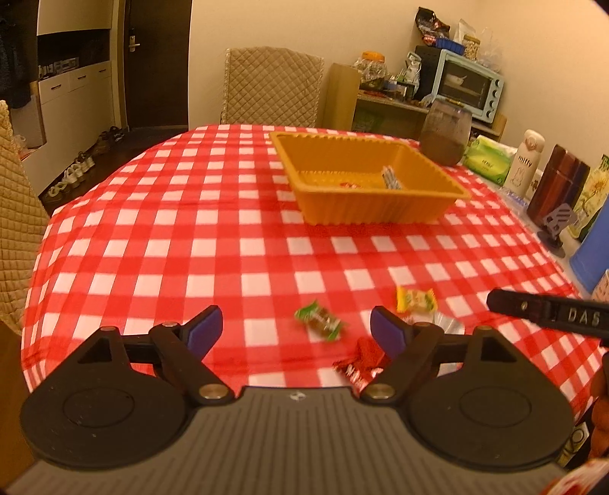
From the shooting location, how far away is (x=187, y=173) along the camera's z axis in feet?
1.452

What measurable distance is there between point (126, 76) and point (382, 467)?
11.462 feet

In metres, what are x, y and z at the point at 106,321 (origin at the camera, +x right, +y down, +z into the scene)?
(-0.177, 0.076, 0.212)

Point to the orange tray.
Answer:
(365, 213)

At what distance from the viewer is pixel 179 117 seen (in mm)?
2711

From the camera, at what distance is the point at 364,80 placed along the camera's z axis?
3.788ft

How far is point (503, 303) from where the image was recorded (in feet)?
0.554

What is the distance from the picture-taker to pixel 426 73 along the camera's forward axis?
1142 millimetres

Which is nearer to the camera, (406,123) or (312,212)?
(312,212)

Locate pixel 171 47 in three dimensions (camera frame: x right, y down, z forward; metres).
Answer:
(-1.291, -1.988, 2.210)

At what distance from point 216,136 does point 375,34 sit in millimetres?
1192

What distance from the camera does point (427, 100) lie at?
1.167 m

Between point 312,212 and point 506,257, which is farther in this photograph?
point 506,257

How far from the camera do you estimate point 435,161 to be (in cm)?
64.8

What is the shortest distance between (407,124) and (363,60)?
50.5 centimetres

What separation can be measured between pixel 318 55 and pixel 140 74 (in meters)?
2.291

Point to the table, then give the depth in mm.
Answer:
(228, 235), 330 mm

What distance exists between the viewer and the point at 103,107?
2.157m
